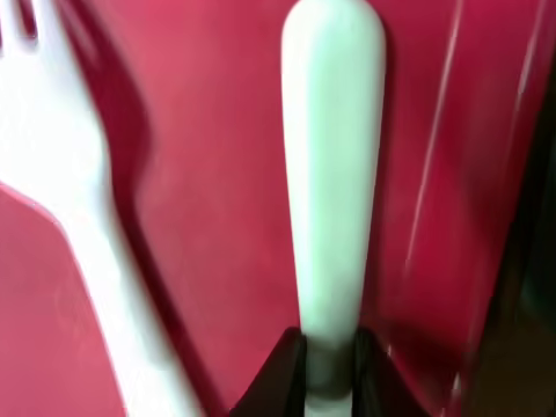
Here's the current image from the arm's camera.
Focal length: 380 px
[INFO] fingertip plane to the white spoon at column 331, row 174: 7 millimetres
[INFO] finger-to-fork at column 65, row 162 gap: 74 millimetres
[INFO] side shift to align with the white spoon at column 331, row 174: Right: 1 millimetre
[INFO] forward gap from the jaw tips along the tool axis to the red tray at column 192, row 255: 7 millimetres
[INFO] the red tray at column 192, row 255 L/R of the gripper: Left
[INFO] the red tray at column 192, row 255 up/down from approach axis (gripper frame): Up: 22 millimetres
